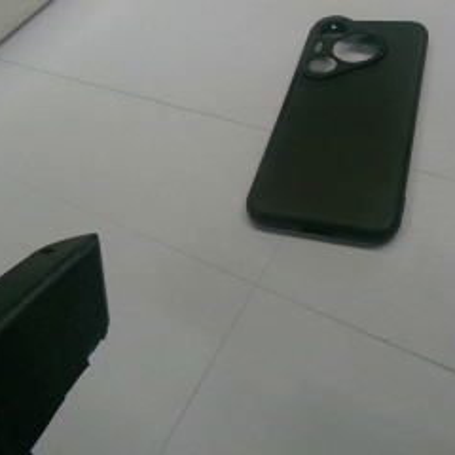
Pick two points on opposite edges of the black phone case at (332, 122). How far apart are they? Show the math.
Real size ≈ 7.6 cm
Endpoints: (279, 114), (411, 136)
Size in the image = √((411 − 279)² + (136 − 114)²) = 134 px
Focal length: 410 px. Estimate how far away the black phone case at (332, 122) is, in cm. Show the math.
Depth = focal length × real size / size in the image = 410 × 7.6 / 134 = 23.3 cm
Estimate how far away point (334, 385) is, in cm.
16.9
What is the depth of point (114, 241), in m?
0.229
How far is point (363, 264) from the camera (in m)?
0.195
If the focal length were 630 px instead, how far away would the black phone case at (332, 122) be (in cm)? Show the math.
Depth = focal length × real size / size in the image = 630 × 7.6 / 134 = 35.7 cm
